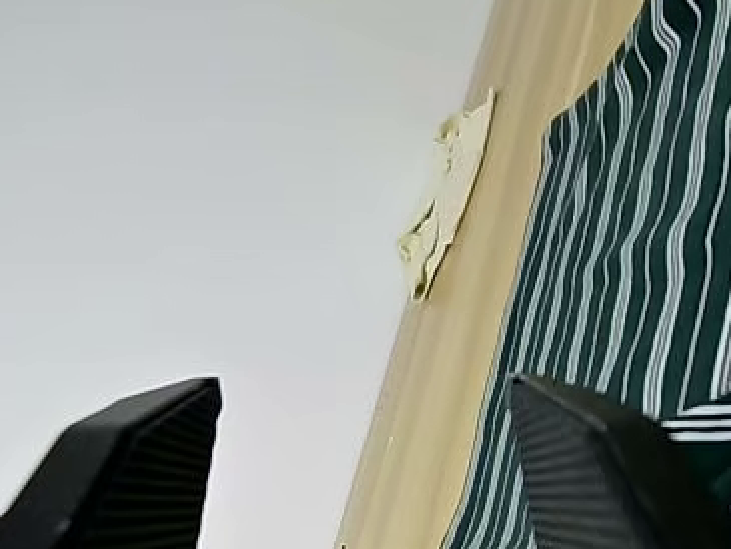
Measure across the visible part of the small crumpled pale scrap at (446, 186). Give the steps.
Real span ≈ 21.7 cm
Opposite edges: (409, 287), (476, 106)
Span in pixels = sqrt((476 - 409)^2 + (287 - 106)^2) = 193 px
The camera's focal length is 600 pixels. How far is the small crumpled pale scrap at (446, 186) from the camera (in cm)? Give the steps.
Depth = focal length * real span / span in pixels = 600 * 21.7 / 193 = 67.5 cm
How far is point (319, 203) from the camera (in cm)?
73.9
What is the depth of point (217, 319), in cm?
70.4
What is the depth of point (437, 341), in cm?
55.6
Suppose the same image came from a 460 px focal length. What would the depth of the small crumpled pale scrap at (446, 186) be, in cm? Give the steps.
Depth = focal length * real span / span in pixels = 460 * 21.7 / 193 = 51.7 cm
